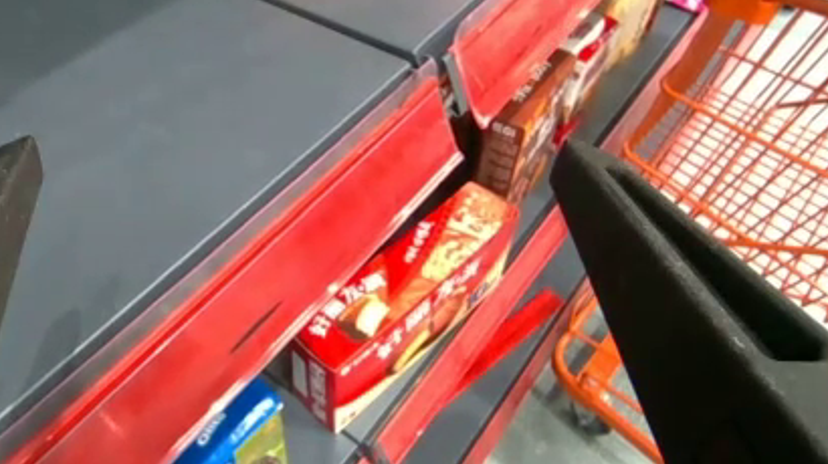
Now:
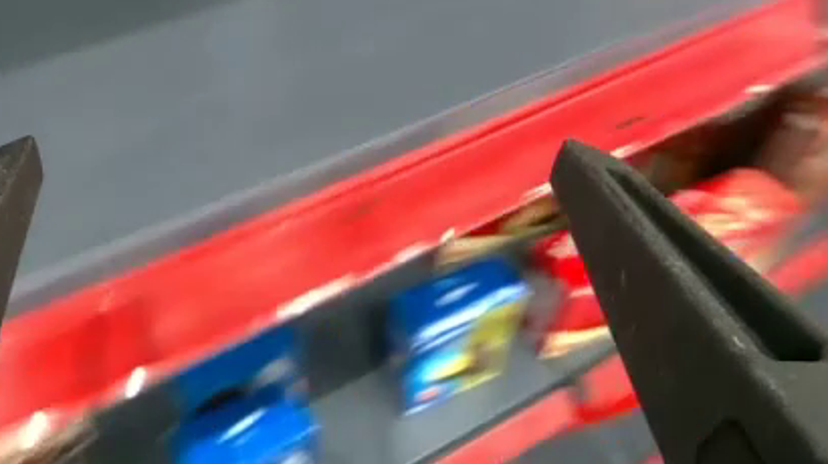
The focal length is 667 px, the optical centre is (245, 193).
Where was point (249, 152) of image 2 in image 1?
out of view
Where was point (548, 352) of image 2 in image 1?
[340, 424]
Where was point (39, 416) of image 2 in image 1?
out of view
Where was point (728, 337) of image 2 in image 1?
on the gripper
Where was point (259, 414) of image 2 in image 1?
out of view
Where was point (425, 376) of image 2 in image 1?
out of view
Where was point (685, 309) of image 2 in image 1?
on the gripper
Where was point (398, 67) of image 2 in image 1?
out of view
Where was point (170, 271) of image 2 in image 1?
out of view
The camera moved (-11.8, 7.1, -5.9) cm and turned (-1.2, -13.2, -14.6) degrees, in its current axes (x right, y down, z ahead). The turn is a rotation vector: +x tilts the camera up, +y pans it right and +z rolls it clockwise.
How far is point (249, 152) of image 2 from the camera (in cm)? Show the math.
Same point in image 1: out of view, so can't triangulate
Depth ~ 23.3 cm
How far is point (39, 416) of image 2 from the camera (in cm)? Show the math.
Same point in image 1: out of view, so can't triangulate
Depth ~ 19.7 cm
